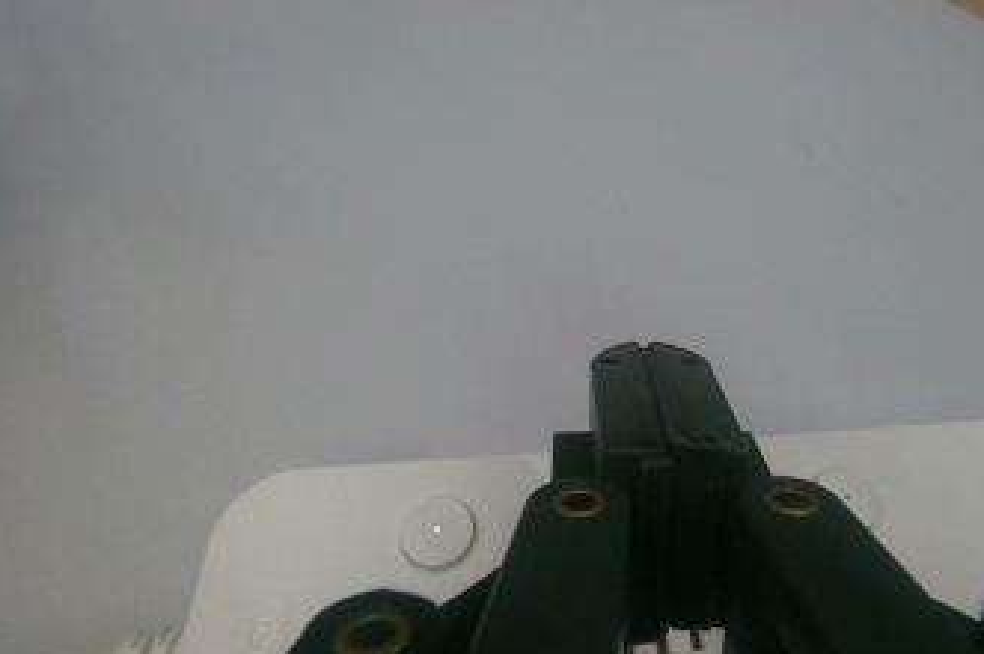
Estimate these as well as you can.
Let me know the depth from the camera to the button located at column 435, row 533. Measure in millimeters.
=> Roughly 126 millimeters from the viewpoint.
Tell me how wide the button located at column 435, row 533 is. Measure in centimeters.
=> About 1.4 centimeters across.
